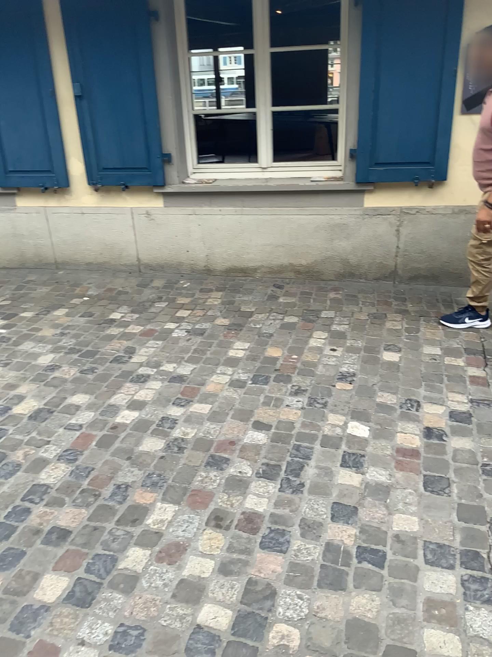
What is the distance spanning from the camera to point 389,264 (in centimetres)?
382

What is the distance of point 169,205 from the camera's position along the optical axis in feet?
13.0

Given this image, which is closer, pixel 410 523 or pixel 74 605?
pixel 74 605

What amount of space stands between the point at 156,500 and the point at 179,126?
107 inches

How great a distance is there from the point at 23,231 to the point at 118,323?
5.03 ft

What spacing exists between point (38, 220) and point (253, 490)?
3104 mm

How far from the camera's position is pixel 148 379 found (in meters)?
2.76

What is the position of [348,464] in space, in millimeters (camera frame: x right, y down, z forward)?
(402, 554, 2115)

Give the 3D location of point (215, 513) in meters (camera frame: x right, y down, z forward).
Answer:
(-0.10, 0.67, 1.91)

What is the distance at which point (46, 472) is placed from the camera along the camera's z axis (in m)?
2.14

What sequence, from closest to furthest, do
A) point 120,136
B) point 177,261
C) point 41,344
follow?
point 41,344, point 120,136, point 177,261

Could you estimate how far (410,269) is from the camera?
3.81 meters

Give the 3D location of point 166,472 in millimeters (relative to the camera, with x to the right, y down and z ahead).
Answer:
(-304, 584, 2117)

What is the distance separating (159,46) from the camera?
365 centimetres

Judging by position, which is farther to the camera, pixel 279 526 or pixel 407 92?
pixel 407 92

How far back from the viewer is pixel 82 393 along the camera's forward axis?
8.73ft

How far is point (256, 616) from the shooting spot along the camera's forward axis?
1543mm

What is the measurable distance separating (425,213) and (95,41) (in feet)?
8.04

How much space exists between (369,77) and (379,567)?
2833mm

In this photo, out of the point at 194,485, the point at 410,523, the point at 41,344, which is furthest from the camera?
the point at 41,344

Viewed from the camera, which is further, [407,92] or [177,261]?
[177,261]

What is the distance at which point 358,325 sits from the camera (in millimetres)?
3232

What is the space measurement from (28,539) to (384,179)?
9.59 ft
